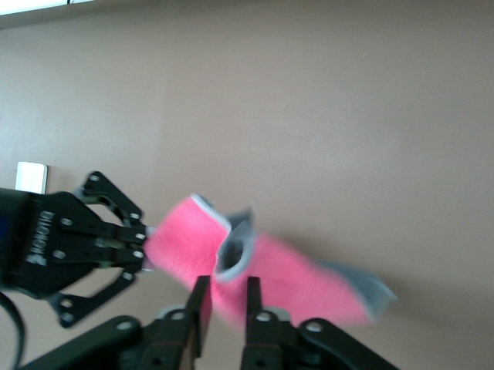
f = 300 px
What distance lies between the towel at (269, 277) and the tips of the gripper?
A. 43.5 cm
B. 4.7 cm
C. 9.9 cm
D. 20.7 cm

B

